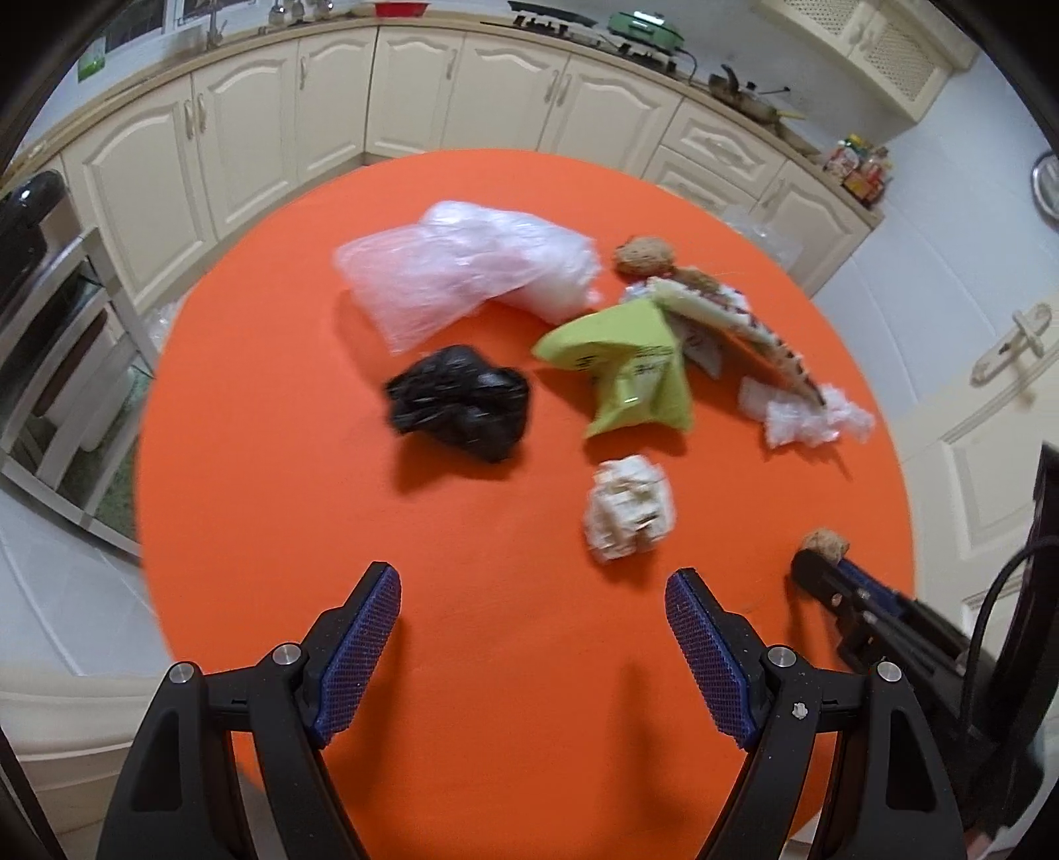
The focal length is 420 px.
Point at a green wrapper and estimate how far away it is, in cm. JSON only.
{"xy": [627, 344], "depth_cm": 20.7}
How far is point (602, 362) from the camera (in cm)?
22.2
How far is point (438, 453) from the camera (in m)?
0.205
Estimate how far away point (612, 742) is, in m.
0.163
